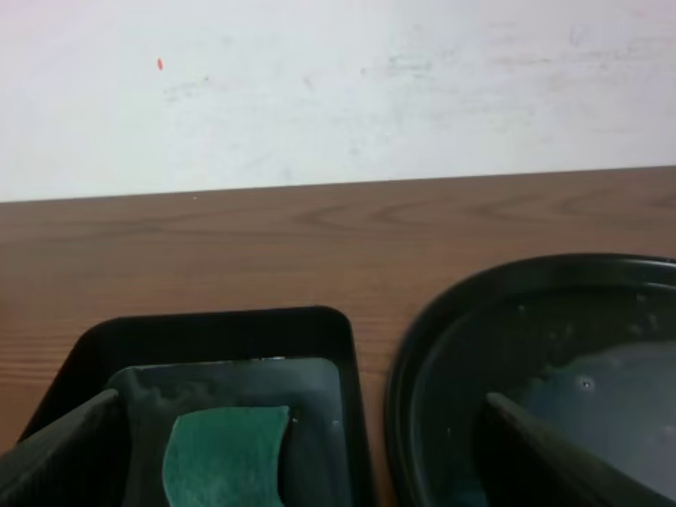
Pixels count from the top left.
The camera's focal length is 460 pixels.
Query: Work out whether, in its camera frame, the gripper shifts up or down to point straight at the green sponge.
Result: down
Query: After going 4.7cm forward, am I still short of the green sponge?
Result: yes
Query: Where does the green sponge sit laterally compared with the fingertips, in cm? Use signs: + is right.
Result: -4.1
